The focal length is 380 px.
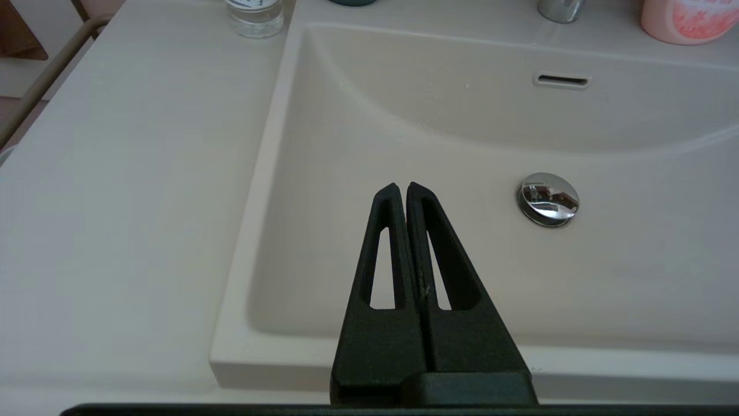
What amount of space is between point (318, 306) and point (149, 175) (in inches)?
8.06

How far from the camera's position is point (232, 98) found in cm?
41.3

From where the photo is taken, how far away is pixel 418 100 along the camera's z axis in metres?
0.451

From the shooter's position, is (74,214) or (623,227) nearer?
(74,214)

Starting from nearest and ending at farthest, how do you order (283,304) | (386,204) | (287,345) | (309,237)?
(386,204) → (287,345) → (283,304) → (309,237)

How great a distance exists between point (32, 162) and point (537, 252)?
517 mm

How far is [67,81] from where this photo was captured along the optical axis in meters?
0.404

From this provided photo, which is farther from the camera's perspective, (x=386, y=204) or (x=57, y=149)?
(x=57, y=149)

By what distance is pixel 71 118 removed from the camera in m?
0.379

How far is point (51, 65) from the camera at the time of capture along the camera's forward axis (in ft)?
1.474

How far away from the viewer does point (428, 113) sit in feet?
1.511

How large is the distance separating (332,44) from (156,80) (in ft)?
0.667

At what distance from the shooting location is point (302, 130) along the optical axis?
347mm

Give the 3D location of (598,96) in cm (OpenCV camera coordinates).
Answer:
(27.3, -14.1, 44.1)

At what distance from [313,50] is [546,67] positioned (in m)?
0.263

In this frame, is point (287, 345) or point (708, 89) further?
point (708, 89)

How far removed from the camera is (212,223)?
13.18 inches

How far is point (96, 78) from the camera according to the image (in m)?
0.410

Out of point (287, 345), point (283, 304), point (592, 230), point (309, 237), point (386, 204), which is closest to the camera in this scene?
point (386, 204)

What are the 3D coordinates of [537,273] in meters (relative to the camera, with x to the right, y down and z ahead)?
(0.178, 0.063, 0.395)

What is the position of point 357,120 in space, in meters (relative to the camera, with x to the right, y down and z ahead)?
(-0.016, -0.113, 0.447)

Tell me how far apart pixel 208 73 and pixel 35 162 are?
0.191 m

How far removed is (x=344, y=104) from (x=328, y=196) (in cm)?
12.6
